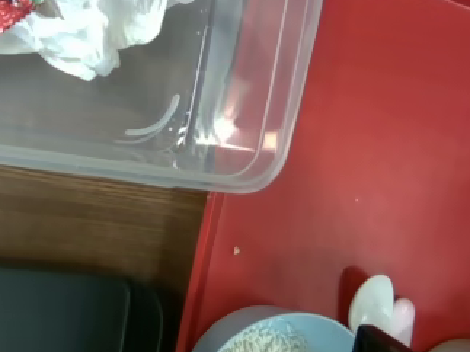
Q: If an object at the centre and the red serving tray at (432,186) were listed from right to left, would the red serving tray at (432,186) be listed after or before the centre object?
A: Before.
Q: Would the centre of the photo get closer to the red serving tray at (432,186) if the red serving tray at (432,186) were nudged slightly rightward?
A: No.
